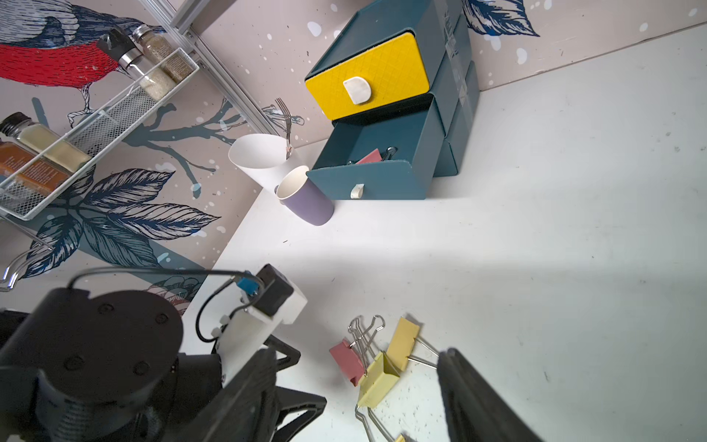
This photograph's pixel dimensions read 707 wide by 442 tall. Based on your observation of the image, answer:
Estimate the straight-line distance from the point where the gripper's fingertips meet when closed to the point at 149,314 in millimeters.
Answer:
122

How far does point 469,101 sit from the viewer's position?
44.1cm

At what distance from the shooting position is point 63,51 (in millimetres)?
518

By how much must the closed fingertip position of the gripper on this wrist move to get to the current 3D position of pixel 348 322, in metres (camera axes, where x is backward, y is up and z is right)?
(-0.272, -0.092, -0.009)

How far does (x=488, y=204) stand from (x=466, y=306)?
0.479 ft

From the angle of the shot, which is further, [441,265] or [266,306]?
[441,265]

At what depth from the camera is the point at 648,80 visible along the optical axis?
34.4 centimetres

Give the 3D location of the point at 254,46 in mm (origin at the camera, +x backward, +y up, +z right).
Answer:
(-671, 433, -269)

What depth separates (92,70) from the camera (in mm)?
549

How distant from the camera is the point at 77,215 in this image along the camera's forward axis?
52.8cm

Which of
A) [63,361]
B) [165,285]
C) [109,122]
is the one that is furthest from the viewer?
[165,285]

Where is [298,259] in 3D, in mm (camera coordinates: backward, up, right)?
(-509, -78, -114)

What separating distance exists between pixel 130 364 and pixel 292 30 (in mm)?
696

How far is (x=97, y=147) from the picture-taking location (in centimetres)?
52.6

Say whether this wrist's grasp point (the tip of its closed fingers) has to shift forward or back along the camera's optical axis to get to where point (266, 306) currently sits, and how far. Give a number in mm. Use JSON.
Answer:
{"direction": "forward", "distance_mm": 123}

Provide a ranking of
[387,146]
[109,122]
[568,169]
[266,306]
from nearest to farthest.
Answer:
[266,306], [568,169], [387,146], [109,122]

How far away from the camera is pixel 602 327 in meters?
0.229

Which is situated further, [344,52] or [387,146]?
[387,146]

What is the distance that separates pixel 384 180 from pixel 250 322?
0.218 meters

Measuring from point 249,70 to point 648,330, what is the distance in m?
0.913

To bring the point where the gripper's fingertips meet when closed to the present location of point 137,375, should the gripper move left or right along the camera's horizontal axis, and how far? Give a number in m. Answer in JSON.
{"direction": "left", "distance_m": 0.110}

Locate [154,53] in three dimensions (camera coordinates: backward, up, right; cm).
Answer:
(-55.5, 34.4, -44.9)

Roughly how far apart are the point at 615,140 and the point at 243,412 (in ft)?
1.536

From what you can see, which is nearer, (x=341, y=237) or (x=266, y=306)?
(x=266, y=306)

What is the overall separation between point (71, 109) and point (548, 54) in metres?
0.971

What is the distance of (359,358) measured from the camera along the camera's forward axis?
32.6 centimetres

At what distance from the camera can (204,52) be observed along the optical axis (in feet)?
2.294
